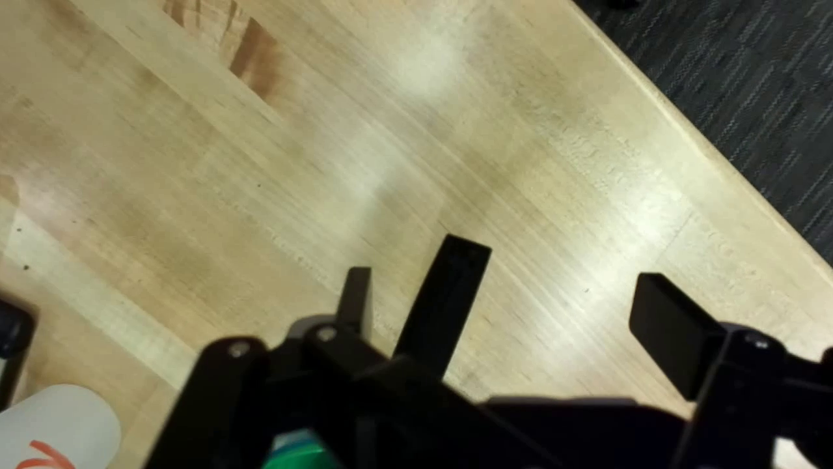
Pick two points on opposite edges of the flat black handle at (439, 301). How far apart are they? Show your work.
Physical size ~ 2.0 cm
Endpoints: (418, 293), (469, 314)
Size in pixels = sqrt((469 - 418)**2 + (314 - 293)**2) = 55 px
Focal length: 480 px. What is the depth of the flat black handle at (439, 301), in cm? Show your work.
Distance from the camera = focal length * physical size / size in pixels = 480 * 2.0 / 55 = 17.5 cm
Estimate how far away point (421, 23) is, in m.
0.23
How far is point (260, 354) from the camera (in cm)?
10.5
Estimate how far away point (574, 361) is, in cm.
25.8
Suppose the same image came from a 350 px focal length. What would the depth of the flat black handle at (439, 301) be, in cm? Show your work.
Distance from the camera = focal length * physical size / size in pixels = 350 * 2.0 / 55 = 12.7 cm
